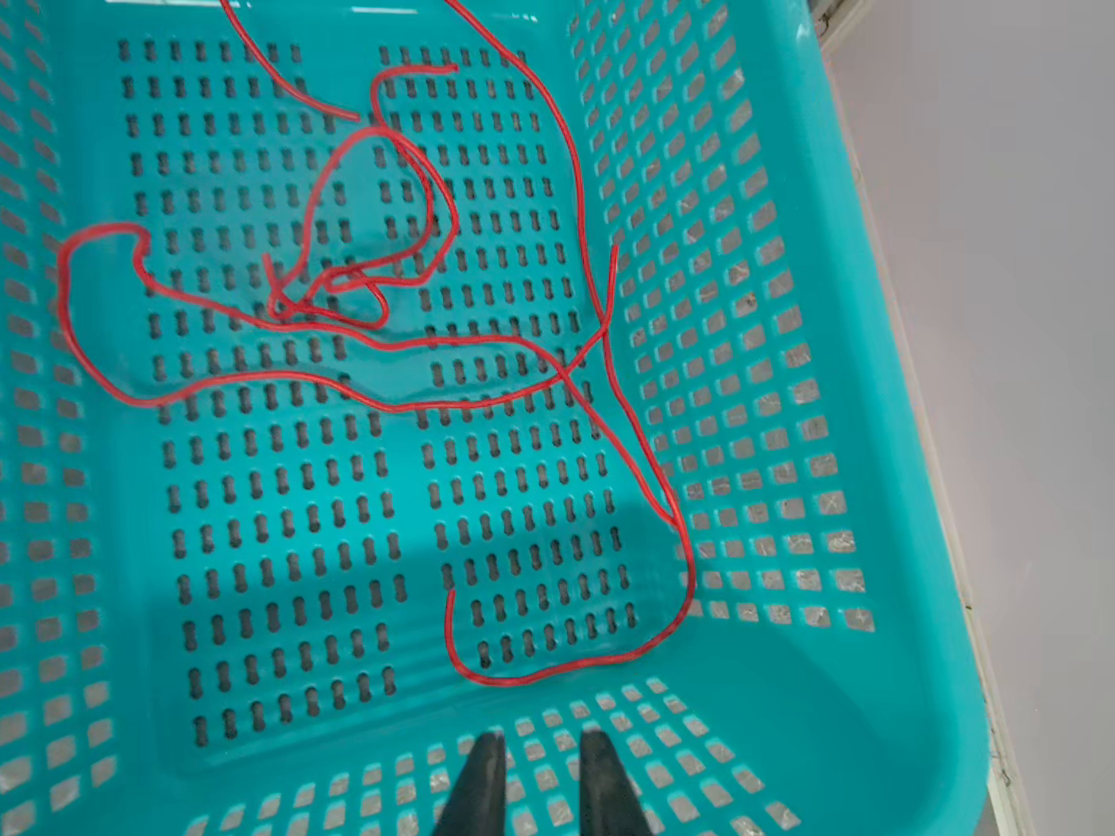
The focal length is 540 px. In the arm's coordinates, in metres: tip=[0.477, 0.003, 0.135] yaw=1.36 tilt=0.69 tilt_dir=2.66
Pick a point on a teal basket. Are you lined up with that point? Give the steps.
Teal basket: at (885, 743)
Going straight down, the gripper lands at: (470, 658)
Offset right in the image: about 0.103 m
Offset up in the image: about -0.013 m
Image right, in the arm's axes = (cos(yaw), sin(yaw)) = (cos(1.36), sin(1.36)) = (0.209, 0.978)
Image up, in the arm's axes = (-sin(yaw), cos(yaw)) = (-0.978, 0.209)
Move = offset right * image right + offset up * image up = 0.103 * (0.209, 0.978) + (-0.013) * (-0.978, 0.209) = (0.034, 0.098) m
Goal = tip + move = (0.477, 0.003) + (0.034, 0.098) = (0.511, 0.101) m
Distance to move = sqrt(0.034^2 + 0.098^2) = 0.104 m
Lined up (within 0.02 m)? 0.104 >= 0.02, so no
